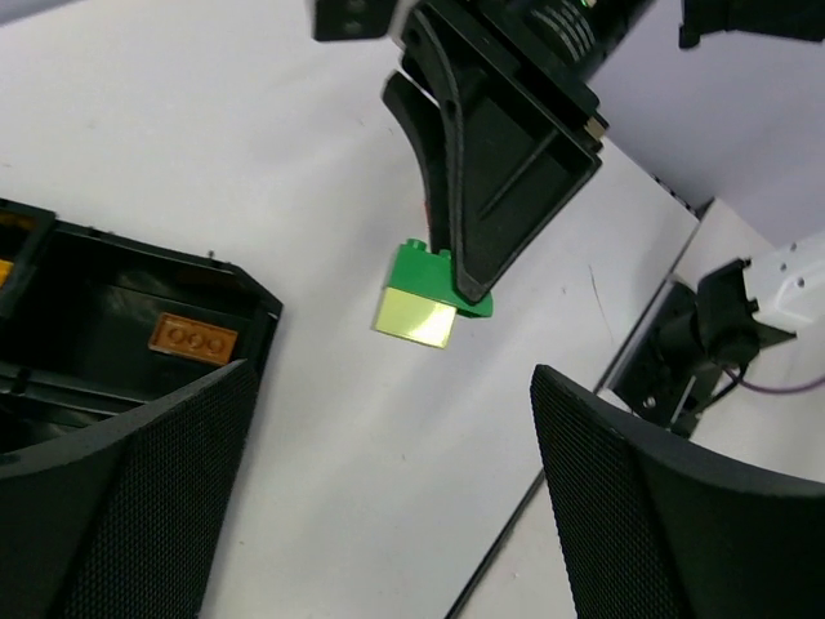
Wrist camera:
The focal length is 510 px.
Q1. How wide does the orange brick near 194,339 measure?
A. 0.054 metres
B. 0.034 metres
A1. B

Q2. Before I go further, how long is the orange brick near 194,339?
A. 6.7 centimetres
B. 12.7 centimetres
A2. A

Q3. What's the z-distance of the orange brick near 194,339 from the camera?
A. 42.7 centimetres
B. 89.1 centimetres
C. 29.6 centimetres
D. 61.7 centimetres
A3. A

